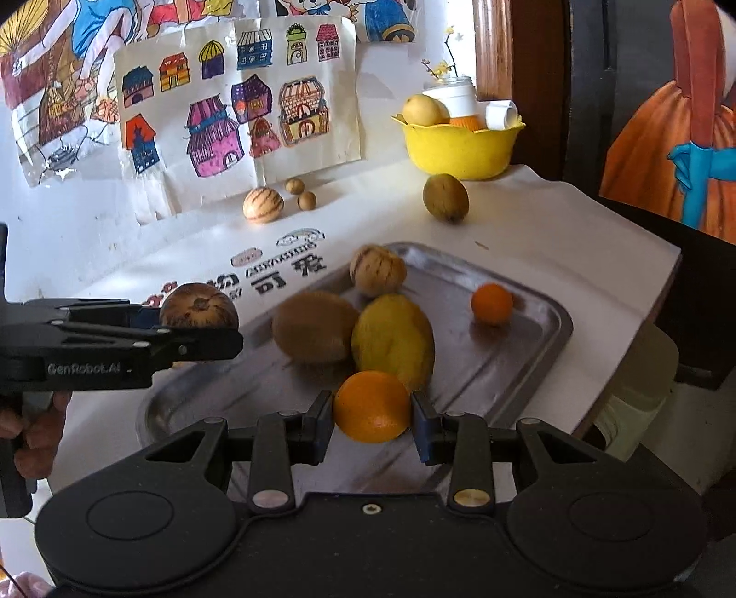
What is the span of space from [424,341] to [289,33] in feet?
1.495

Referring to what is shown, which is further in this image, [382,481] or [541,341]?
[541,341]

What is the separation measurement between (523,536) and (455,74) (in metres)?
0.604

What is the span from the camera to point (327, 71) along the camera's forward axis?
1.351 feet

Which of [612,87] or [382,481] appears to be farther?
[612,87]

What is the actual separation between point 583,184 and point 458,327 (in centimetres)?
66.1

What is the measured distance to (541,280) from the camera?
0.294 metres

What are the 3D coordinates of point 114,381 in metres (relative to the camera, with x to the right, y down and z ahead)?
(-0.104, 0.026, 0.109)

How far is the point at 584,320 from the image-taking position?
24.6 centimetres

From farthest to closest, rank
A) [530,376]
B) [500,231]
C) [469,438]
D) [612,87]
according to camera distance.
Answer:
[612,87] > [500,231] > [530,376] > [469,438]

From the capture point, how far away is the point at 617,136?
53.2cm

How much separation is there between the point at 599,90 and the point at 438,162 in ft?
1.506

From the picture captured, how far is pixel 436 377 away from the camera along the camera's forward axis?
8.86 inches

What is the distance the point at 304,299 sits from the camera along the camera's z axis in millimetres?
233

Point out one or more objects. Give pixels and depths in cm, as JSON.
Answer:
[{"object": "brown fruit", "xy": [315, 332], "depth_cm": 22.1}, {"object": "yellow bowl", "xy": [460, 150], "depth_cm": 42.5}, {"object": "pale striped melon", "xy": [263, 205], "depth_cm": 40.6}, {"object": "green-brown fruit", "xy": [445, 198], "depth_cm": 36.6}, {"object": "small orange", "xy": [491, 304], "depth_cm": 24.5}, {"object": "yellow fruit", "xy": [393, 341], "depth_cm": 19.2}]

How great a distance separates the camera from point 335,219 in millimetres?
421

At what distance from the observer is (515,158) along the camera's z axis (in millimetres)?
549

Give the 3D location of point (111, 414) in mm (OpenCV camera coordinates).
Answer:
(-215, 80, 215)
